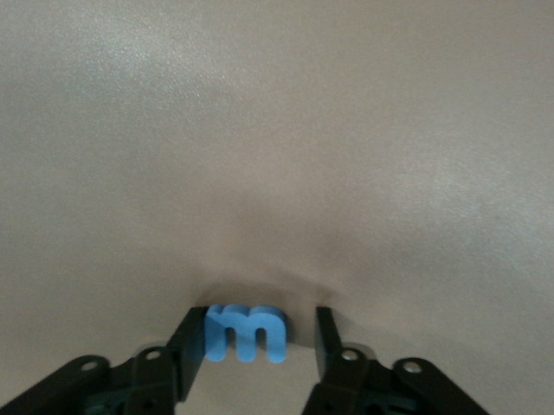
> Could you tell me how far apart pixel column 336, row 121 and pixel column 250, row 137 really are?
3.6 cm
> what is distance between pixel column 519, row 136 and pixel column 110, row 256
18.3 cm
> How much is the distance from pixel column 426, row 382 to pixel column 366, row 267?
5.6 cm
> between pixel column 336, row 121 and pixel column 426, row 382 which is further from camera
pixel column 336, row 121
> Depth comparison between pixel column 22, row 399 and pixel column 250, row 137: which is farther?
pixel column 250, row 137
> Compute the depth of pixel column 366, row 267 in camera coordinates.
14.8 cm
